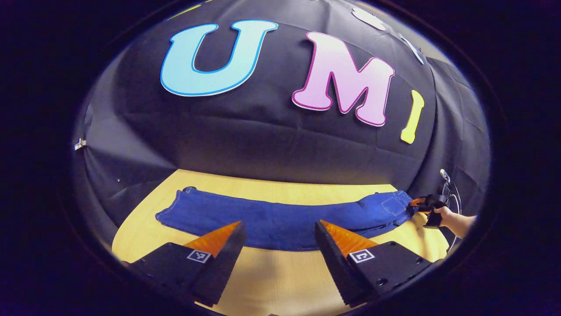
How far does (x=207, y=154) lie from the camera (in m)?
0.450

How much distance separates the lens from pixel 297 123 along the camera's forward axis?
15.66 inches

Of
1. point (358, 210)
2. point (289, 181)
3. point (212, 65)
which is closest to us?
point (212, 65)

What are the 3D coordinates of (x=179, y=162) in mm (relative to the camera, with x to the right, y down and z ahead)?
(-409, 7, 466)

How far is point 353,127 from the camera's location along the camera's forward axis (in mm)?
418

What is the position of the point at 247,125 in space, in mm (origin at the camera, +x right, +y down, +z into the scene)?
(-93, -116, 387)

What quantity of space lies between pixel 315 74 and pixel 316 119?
0.503ft

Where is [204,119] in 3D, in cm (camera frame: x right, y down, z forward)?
(-22.5, -13.8, 35.7)

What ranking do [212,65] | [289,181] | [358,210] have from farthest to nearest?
[289,181], [358,210], [212,65]

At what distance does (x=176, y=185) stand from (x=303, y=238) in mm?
484

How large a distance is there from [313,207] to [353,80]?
0.483 meters

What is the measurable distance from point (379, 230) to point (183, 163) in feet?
2.540

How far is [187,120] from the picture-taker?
0.351m

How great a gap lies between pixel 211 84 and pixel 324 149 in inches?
16.61

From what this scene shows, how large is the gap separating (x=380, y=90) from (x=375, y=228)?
0.531 metres

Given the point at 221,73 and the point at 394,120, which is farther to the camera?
the point at 394,120

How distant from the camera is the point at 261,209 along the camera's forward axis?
15.59 inches

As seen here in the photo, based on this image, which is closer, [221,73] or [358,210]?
[221,73]

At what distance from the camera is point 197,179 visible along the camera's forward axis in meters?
0.482

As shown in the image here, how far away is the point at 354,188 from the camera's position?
0.590 m

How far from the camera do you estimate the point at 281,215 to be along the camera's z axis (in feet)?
1.250

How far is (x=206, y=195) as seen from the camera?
39.7 centimetres

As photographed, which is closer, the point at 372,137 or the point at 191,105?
the point at 191,105
